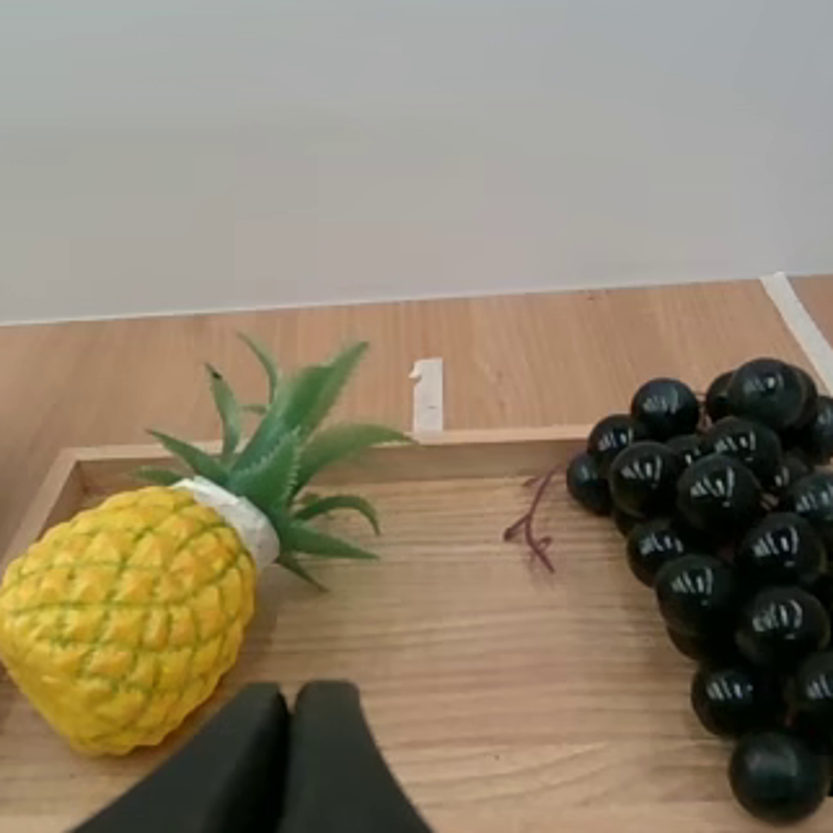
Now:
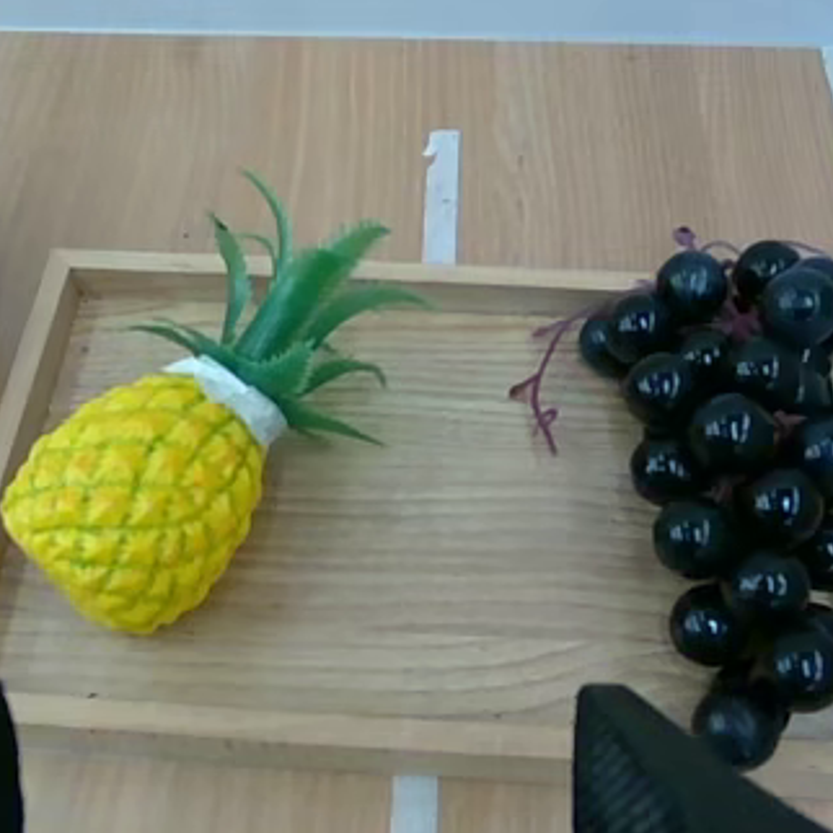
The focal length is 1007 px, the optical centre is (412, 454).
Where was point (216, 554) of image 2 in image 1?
[204, 651]
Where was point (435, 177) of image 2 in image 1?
[422, 391]
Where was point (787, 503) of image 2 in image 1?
[786, 544]
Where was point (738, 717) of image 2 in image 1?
[776, 753]
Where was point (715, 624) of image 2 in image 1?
[739, 688]
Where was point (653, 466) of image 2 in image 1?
[649, 547]
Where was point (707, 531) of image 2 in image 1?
[710, 579]
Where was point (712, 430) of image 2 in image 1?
[698, 491]
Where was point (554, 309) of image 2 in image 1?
[541, 465]
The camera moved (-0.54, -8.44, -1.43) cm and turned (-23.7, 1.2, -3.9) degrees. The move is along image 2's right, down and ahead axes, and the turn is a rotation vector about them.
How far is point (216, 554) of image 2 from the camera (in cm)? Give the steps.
Same point in image 1: (204, 651)
Lens distortion: small
Without the rotation = (204, 651) rotated by (23.7, -1.2, 3.9) degrees = (181, 213)
Disparity in y = 213 - 554 = -341 px
Pixels from centre = 213 - 454 = -241 px
Depth = (focal length * move down - pixels from centre * move ahead) / disparity = (1007 * (-8.44) - (-241) * (-1.43)) / (-341) = (-8499.08 - 344.63) / (-341) = -8843.71 / (-341) = 25.9 cm
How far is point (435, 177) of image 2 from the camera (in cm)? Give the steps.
Same point in image 1: (422, 391)
Lens distortion: small
Without the rotation = (422, 391) rotated by (23.7, -1.2, 3.9) degrees = (421, -65)
Disparity in y = -65 - 177 = -242 px
Pixels from centre = -65 - 454 = -519 px
Depth = (focal length * move down - pixels from centre * move ahead) / disparity = (1007 * (-8.44) - (-519) * (-1.43)) / (-242) = (-8499.08 - 742.17) / (-242) = -9241.25 / (-242) = 38.2 cm
